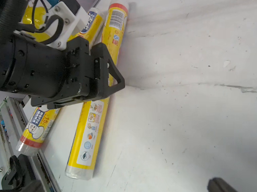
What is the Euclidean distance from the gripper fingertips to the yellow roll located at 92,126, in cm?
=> 16.8
